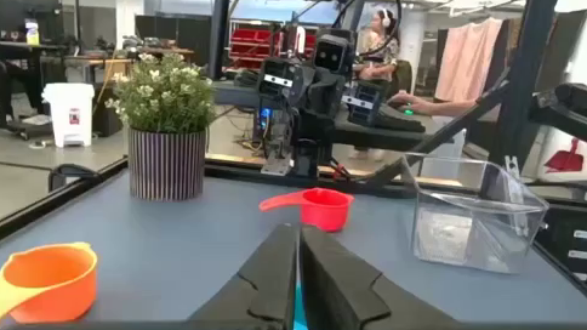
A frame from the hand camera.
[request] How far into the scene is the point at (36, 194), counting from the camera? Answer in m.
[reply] 2.648
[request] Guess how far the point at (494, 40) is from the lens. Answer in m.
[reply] 4.696
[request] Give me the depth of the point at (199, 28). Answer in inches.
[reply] 192.1
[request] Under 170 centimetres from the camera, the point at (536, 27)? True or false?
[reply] true
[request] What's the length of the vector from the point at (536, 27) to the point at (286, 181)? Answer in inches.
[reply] 19.7
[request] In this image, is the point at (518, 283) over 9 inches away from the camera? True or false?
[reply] true
